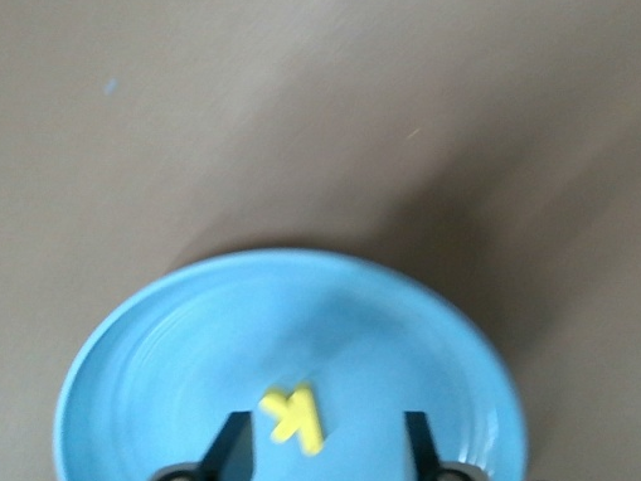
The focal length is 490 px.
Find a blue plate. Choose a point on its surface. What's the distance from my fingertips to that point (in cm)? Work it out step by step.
Where the fingertips would meet: pixel (327, 436), depth ≈ 16.4 cm
Blue plate: pixel (237, 325), depth ≈ 20.6 cm
Forward = object depth - fingertip depth = 20.6 - 16.4 = 4.2 cm
Right of the fingertips ≈ -4.1 cm
Down from the fingertips ≈ -3.1 cm
Total distance = sqrt(forward^2 + right^2 + down^2) = sqrt(4.2^2 + (-4.1)^2 + (-3.1)^2) = 6.6 cm
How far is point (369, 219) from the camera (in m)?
0.200
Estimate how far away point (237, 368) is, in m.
0.213
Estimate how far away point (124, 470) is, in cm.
22.1
